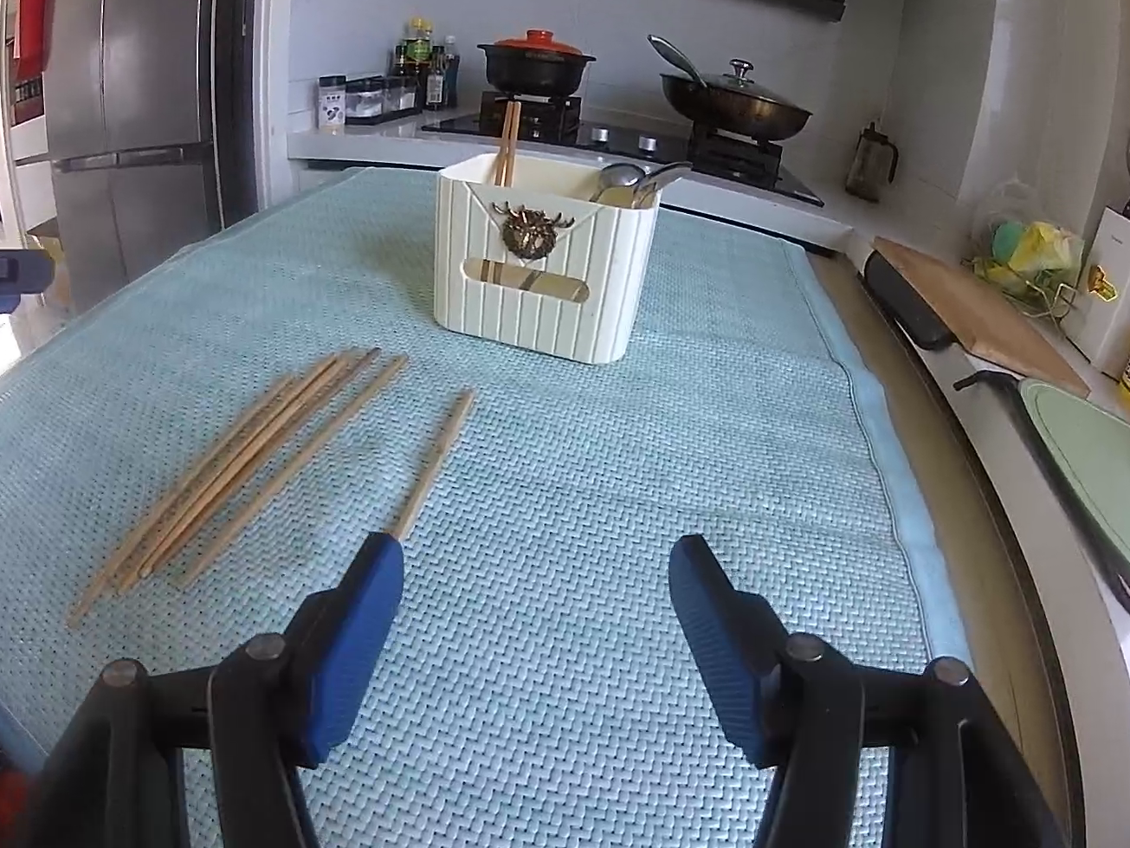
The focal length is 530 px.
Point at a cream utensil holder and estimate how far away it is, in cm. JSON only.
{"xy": [568, 302], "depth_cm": 38.2}
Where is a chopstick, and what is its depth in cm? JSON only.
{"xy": [385, 376], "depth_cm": 36.4}
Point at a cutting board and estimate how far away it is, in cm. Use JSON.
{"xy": [958, 298], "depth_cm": 45.9}
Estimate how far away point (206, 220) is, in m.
0.944
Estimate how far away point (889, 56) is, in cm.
91.7
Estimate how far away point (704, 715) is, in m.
0.194
